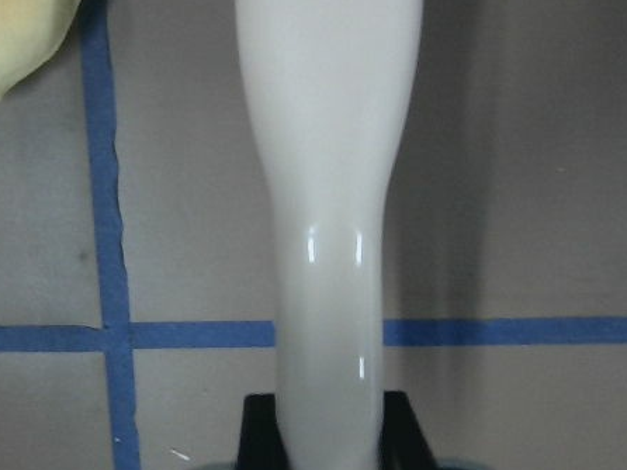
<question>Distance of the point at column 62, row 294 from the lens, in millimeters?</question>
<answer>213 mm.</answer>
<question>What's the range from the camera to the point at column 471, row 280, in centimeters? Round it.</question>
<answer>22 cm.</answer>
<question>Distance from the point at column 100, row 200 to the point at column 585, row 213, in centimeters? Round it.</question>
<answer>15 cm.</answer>
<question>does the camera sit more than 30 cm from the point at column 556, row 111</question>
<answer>No.</answer>
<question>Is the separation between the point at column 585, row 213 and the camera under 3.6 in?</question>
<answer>No.</answer>
